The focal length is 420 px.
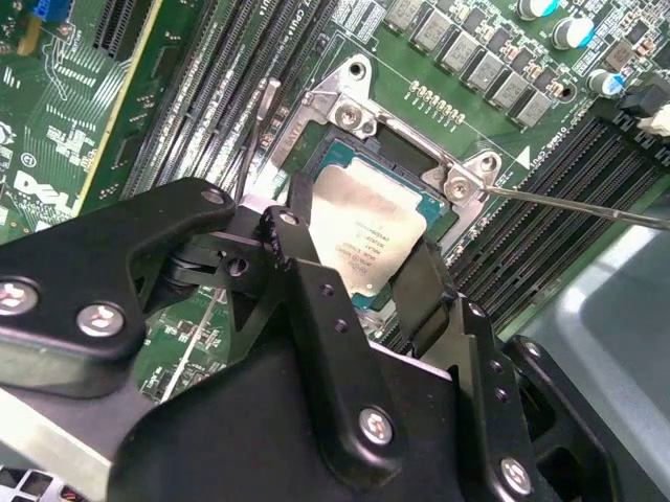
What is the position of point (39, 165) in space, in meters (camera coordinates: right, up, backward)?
(-0.107, 0.030, -0.149)

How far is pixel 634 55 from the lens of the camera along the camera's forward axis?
0.433 ft

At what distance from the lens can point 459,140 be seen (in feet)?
0.474

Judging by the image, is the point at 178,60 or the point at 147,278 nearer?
the point at 147,278

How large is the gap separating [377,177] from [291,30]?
53mm

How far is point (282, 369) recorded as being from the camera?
0.072 m

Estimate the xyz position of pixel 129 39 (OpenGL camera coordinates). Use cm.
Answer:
(-6.2, 6.4, -12.5)

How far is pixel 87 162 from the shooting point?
149 mm

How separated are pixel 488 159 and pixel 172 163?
0.112 meters

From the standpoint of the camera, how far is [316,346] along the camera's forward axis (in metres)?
0.071

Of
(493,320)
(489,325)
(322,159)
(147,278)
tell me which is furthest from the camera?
(493,320)

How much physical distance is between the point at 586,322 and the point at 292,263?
0.133 m

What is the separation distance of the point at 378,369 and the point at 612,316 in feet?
0.416

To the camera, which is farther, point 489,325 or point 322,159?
point 322,159

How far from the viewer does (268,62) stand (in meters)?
0.132

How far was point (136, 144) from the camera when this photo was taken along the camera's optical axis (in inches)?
5.30

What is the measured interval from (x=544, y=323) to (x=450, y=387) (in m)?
0.106

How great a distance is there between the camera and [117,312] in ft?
0.205

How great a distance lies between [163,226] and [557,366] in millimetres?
106

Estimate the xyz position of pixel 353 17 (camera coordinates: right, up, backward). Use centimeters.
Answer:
(0.6, 7.2, -12.7)

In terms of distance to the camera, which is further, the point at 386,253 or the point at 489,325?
the point at 386,253

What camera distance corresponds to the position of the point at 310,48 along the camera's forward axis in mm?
130

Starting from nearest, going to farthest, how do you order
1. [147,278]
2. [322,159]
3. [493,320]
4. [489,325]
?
[147,278] → [489,325] → [322,159] → [493,320]
